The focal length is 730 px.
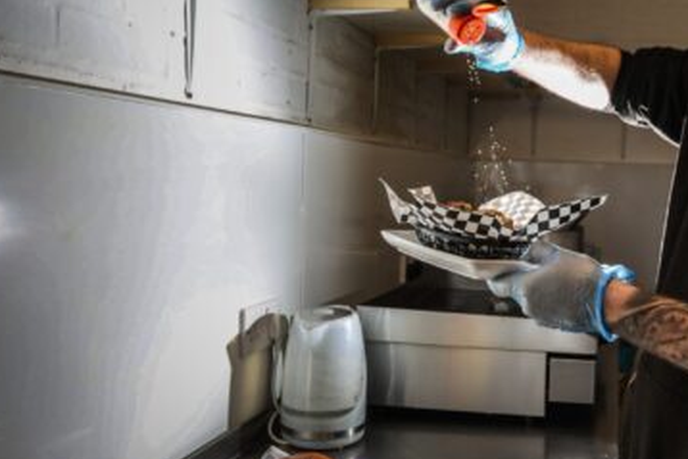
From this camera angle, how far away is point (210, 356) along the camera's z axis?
140cm

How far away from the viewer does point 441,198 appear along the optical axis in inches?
117

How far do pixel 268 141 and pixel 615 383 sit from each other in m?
1.14

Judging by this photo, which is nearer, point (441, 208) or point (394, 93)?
point (441, 208)

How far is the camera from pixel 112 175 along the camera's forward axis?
3.68ft

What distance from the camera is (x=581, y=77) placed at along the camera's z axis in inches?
55.0

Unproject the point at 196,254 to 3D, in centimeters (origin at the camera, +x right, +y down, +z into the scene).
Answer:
(-23, 4, 134)

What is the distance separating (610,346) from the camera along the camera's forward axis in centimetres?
227

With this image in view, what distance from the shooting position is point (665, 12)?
11.1ft

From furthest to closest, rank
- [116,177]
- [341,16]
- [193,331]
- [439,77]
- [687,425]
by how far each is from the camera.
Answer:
[439,77] → [341,16] → [193,331] → [116,177] → [687,425]

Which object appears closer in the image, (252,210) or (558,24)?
(252,210)

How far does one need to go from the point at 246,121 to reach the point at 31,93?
0.56m

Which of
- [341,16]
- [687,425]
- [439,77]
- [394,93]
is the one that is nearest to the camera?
[687,425]

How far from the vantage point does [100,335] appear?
1121mm

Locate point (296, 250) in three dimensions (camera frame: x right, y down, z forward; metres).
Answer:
(-0.09, 0.05, 1.73)

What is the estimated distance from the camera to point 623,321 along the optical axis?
90 centimetres

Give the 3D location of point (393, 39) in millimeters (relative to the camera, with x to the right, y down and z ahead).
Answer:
(157, -559, 2175)

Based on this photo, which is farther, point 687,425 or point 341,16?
point 341,16

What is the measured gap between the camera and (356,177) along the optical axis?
82.3 inches

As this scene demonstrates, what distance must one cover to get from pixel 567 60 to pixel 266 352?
86 centimetres

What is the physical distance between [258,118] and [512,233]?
0.60 metres

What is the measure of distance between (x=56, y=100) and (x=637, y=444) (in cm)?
93

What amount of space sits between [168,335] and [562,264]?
0.65 metres
